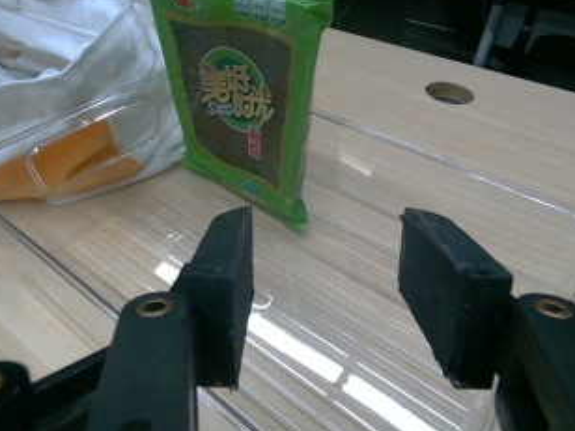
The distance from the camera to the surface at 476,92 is 418 mm.
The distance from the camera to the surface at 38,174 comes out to 253 mm.
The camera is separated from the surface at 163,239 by 262 mm.
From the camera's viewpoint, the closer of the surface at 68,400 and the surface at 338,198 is the surface at 68,400.
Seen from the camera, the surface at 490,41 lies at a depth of 1409 mm.
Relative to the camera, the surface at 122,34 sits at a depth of 248 mm.
